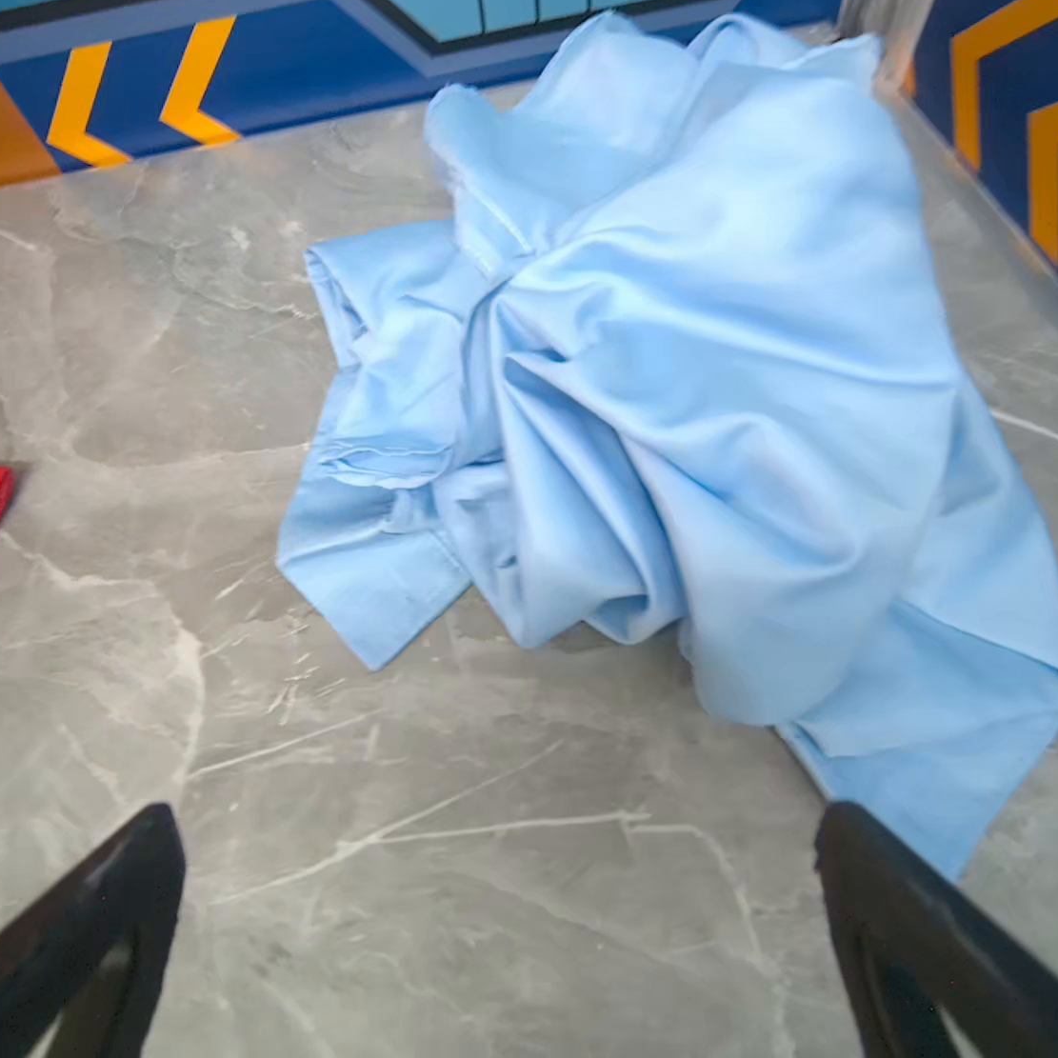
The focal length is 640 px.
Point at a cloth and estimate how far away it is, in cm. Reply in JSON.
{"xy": [656, 417], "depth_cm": 17.8}
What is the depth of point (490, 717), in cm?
22.3
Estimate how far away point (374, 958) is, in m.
0.192
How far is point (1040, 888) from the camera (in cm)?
18.2
